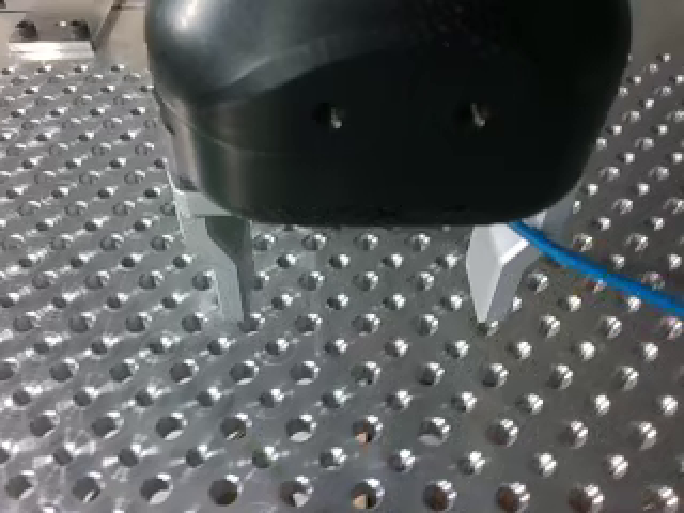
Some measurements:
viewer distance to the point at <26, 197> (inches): 10.8
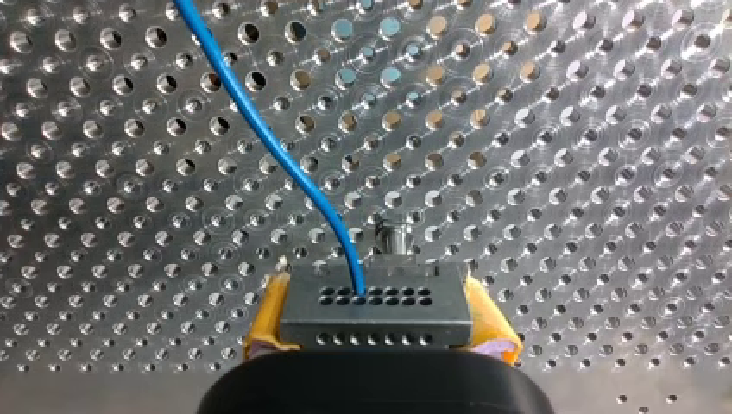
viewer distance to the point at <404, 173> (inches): 10.0
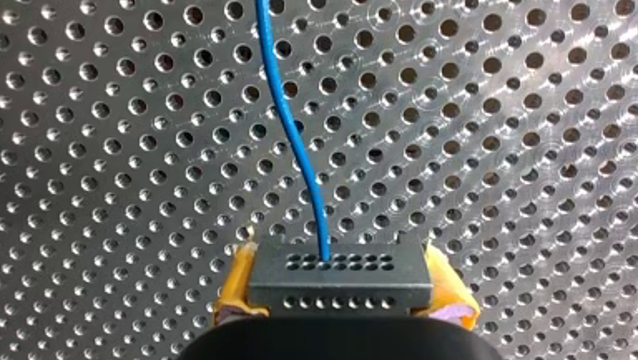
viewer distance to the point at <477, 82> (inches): 9.7
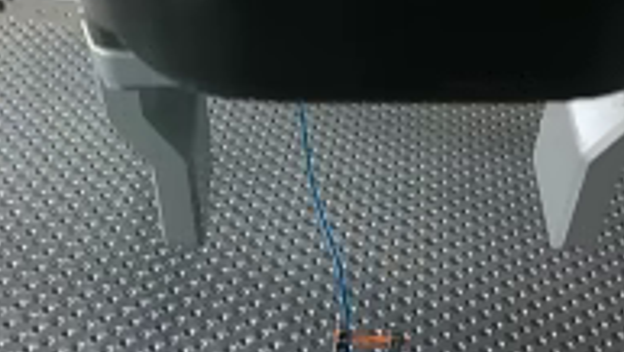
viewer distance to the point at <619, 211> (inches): 34.2
